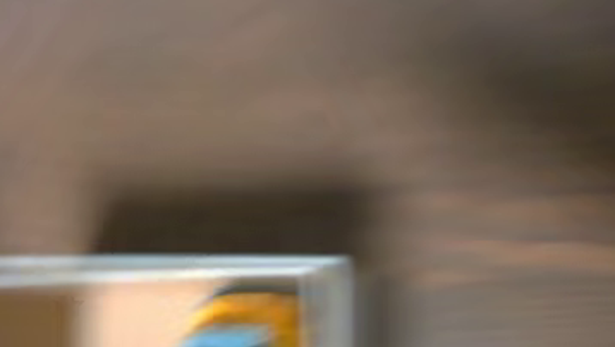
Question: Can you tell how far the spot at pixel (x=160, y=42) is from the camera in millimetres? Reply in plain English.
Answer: It's 393mm away.

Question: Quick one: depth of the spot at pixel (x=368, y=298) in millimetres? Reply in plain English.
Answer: It's 316mm away.

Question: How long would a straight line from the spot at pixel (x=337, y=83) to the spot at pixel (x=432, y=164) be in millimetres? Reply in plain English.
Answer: 79mm

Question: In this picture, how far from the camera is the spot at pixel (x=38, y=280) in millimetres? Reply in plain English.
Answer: Close to 276mm.

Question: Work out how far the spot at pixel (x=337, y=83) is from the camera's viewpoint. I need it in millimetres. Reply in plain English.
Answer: I'd say 355mm.

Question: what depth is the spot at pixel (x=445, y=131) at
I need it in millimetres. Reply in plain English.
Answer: Somewhere near 331mm.

